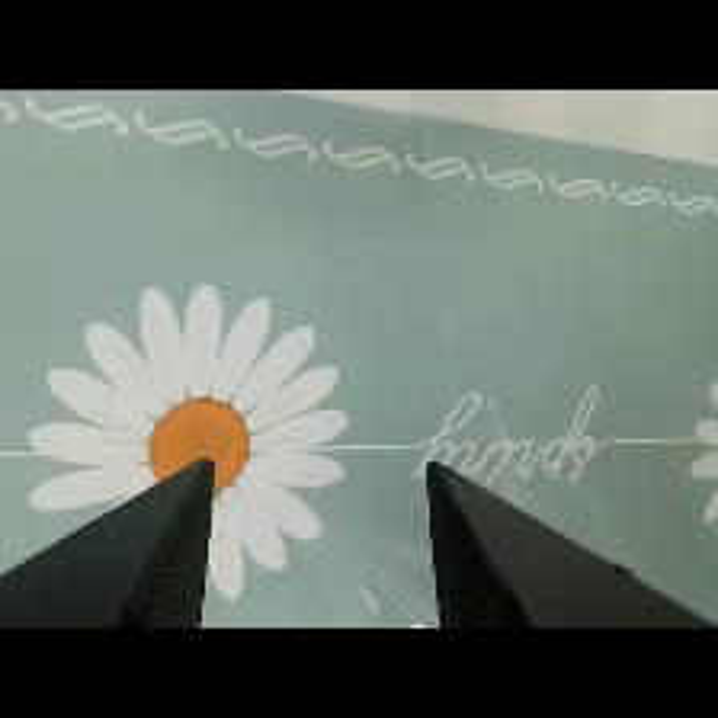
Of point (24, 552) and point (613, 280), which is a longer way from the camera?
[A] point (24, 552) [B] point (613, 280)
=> B
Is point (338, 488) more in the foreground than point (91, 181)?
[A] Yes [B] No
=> B
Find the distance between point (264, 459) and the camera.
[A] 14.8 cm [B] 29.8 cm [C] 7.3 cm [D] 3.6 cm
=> B
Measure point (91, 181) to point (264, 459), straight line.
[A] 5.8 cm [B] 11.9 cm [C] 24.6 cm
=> B
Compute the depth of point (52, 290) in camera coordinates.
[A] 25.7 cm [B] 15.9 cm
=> A
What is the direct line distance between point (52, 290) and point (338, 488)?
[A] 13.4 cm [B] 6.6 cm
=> A
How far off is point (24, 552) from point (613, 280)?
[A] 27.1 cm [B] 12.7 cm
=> A
